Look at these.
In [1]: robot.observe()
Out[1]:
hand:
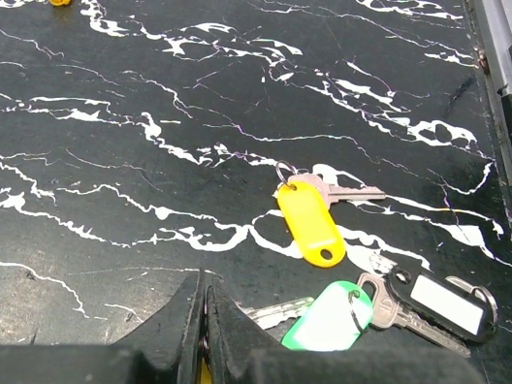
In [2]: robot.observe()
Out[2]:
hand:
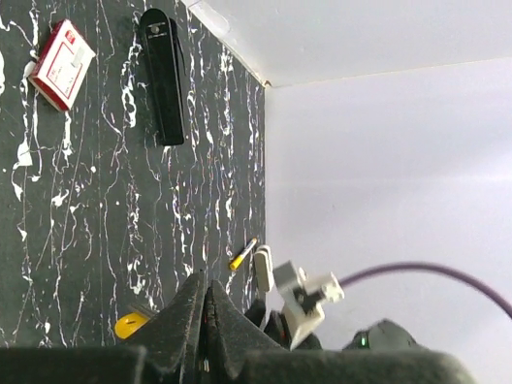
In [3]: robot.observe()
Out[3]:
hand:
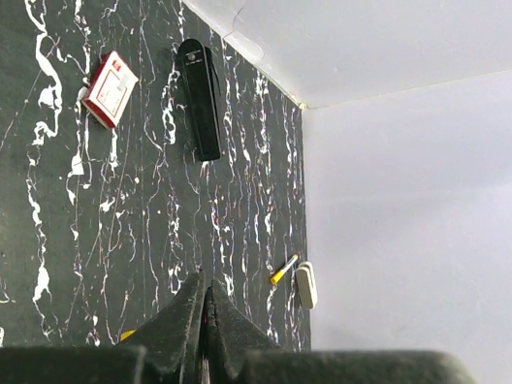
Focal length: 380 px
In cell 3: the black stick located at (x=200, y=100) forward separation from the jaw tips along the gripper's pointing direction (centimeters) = 37.5
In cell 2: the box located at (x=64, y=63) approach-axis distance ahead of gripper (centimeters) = 23.7
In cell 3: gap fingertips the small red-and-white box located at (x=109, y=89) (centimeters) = 28.7
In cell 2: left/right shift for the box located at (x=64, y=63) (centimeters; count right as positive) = -12.2
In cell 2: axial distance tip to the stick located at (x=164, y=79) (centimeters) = 35.5
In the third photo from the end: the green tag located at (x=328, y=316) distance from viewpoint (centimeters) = 15.5
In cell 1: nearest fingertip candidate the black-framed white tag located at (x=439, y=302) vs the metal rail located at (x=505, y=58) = black-framed white tag
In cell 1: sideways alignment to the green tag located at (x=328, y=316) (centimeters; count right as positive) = +5.1
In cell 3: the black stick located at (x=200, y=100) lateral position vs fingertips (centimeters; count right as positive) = -1.1
